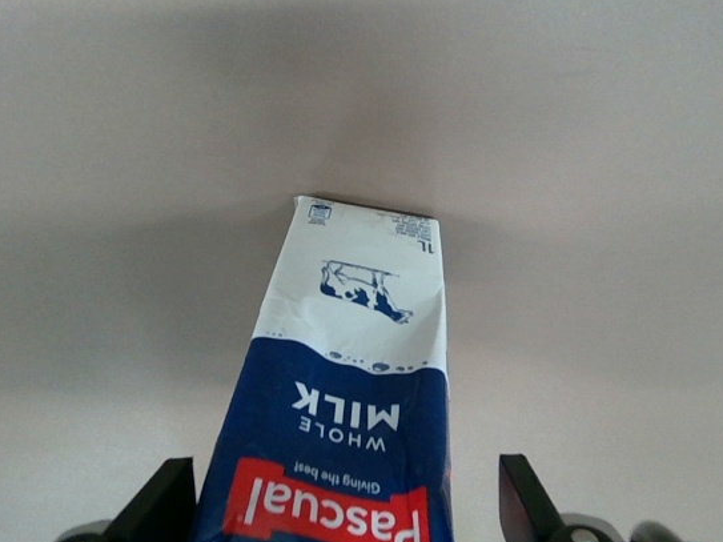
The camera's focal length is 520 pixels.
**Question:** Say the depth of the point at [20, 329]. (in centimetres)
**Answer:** about 33.8 centimeters

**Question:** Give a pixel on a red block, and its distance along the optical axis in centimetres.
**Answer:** not in view

